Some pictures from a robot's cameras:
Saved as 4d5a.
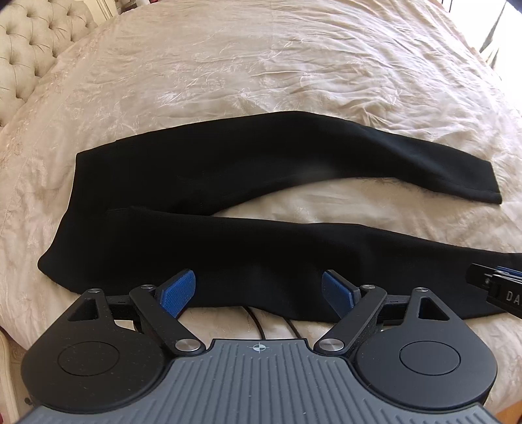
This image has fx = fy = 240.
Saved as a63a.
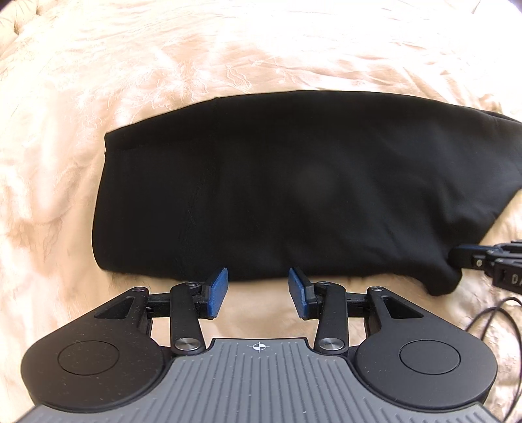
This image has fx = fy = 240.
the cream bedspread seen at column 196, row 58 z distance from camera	22.1 centimetres.
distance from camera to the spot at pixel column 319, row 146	18.3 centimetres.
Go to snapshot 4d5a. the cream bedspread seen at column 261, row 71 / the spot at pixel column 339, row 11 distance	44.1 centimetres.
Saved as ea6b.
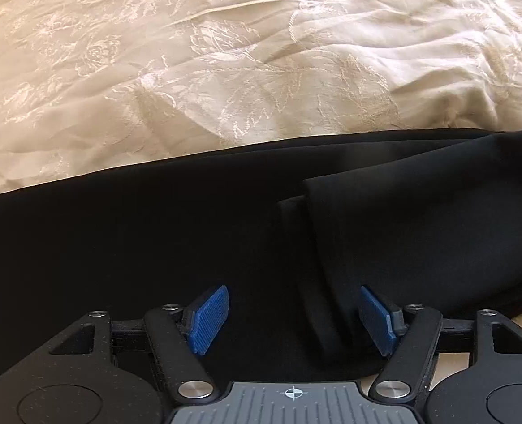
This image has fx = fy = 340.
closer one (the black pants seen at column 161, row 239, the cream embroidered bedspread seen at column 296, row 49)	The black pants.
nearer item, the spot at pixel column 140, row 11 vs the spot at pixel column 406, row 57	The spot at pixel column 406, row 57.
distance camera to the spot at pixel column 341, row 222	16.0 centimetres.
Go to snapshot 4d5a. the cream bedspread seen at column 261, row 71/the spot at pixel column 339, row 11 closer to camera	The cream bedspread seen at column 261, row 71.
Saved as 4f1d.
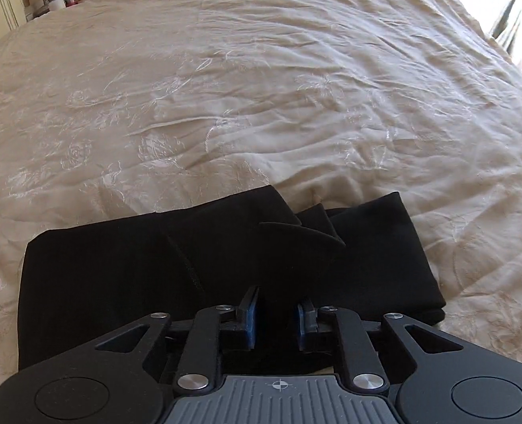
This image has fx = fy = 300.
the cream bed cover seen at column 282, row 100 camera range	34.2 centimetres.
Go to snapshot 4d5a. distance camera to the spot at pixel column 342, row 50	39.1 centimetres.
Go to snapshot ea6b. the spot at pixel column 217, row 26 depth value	23.7 centimetres.
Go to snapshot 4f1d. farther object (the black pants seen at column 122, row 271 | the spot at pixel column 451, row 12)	The spot at pixel column 451, row 12.
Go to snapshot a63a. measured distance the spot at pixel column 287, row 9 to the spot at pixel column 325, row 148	29.8 centimetres.
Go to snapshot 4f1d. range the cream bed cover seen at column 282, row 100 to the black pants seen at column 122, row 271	26.2 centimetres.
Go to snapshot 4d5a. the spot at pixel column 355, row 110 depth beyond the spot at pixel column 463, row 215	8.0 centimetres.
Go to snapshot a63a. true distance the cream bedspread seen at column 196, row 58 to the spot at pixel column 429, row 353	30.2 centimetres.
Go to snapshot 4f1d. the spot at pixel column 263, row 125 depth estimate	31.7 centimetres.
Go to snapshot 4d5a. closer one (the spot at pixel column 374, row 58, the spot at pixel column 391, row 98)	The spot at pixel column 391, row 98.
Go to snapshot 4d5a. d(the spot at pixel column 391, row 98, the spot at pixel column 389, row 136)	9.3 centimetres.
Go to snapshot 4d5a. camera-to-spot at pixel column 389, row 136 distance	29.3 centimetres.
